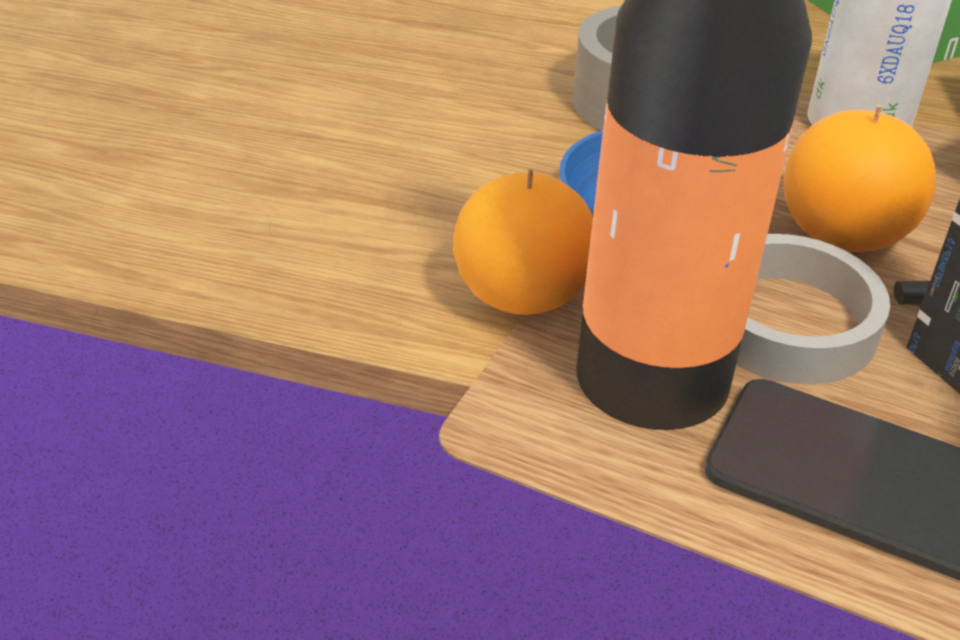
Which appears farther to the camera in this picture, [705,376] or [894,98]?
[894,98]

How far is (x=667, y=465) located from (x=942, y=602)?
0.415 feet

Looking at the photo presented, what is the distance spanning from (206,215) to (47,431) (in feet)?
3.846

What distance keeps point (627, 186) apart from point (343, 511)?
1.212m

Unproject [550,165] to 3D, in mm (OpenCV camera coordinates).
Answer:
(44, -96, 721)

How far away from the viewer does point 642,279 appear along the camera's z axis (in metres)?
0.493

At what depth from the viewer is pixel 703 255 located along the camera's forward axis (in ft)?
1.571

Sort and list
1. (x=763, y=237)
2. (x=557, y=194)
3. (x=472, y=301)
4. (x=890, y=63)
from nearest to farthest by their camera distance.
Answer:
(x=763, y=237)
(x=557, y=194)
(x=472, y=301)
(x=890, y=63)

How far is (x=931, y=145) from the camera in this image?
0.750 meters

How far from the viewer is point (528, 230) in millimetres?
560

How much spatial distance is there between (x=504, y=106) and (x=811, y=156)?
0.744ft

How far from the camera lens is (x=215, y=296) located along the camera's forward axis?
0.613 m

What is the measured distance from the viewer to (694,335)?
0.507 meters

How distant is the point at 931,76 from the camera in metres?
0.826

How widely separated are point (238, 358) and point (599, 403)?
0.190m

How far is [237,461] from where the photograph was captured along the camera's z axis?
5.512 feet

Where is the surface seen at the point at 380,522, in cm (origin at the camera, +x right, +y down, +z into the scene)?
(-13.7, 27.9, 160.2)

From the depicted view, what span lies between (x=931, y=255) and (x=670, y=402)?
222 millimetres

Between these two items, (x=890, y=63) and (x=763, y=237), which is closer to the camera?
(x=763, y=237)

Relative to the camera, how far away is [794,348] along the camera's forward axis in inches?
21.98

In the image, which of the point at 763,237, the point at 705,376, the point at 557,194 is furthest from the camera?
the point at 557,194

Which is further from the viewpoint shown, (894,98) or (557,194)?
(894,98)

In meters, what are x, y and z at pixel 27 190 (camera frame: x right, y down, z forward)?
(-0.266, -0.076, 0.682)
